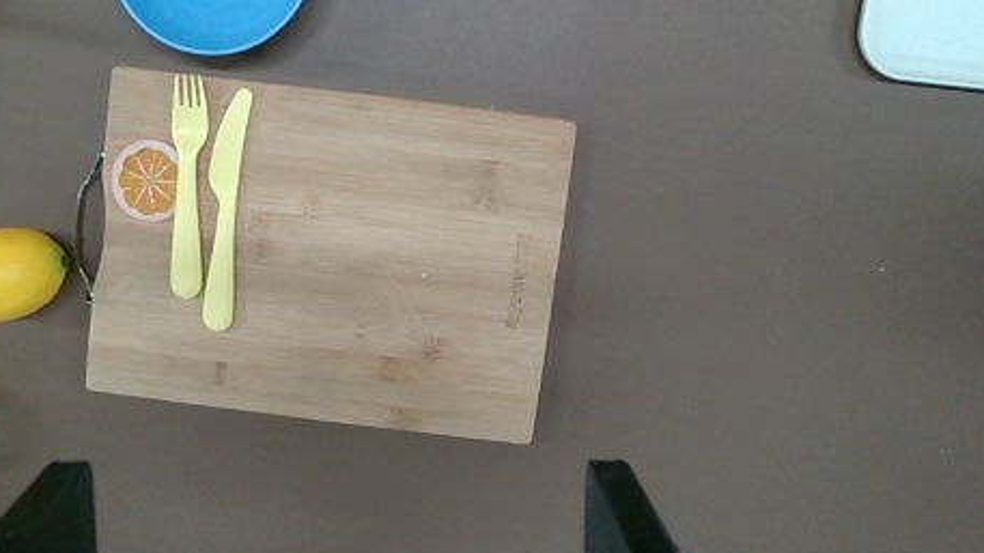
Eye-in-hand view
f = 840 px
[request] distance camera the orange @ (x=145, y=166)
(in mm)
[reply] 589
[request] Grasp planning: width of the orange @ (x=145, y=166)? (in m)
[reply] 0.045
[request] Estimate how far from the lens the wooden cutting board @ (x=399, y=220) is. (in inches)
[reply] 23.1
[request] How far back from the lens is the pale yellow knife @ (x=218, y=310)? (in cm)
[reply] 59.6
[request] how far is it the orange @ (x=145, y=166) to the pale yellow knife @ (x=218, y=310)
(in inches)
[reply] 4.5
